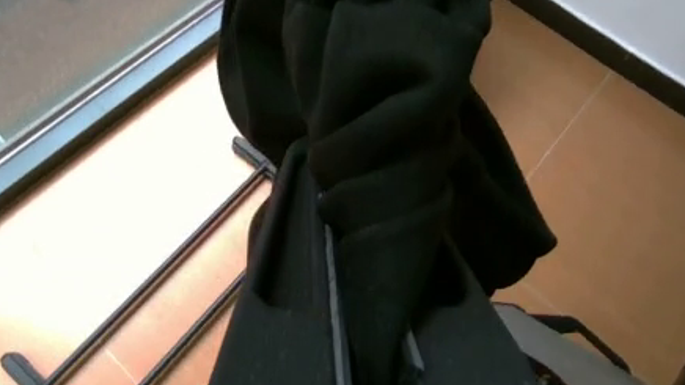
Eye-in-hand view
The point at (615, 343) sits 1.4 m from the camera.
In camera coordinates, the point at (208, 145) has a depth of 1.4 m.
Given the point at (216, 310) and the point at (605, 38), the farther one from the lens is the point at (605, 38).
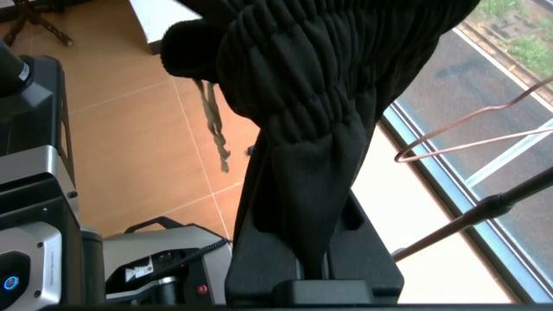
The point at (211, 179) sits 1.4 m from the camera.
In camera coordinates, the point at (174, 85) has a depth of 1.7 m.
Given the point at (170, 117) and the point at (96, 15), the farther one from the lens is the point at (96, 15).
